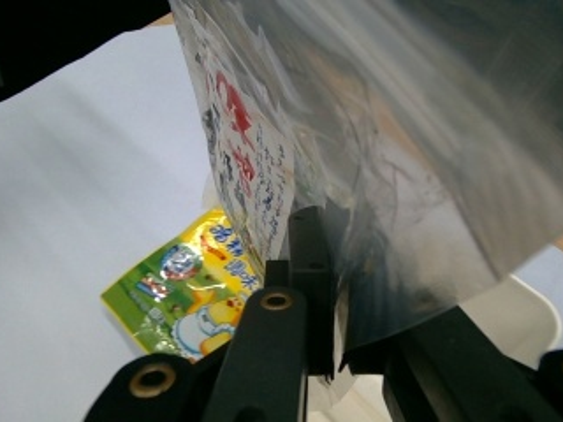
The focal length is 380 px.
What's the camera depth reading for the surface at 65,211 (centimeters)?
45.7 cm
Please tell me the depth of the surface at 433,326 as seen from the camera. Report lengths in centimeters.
6.6 cm
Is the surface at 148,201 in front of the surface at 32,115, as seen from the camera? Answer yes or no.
yes
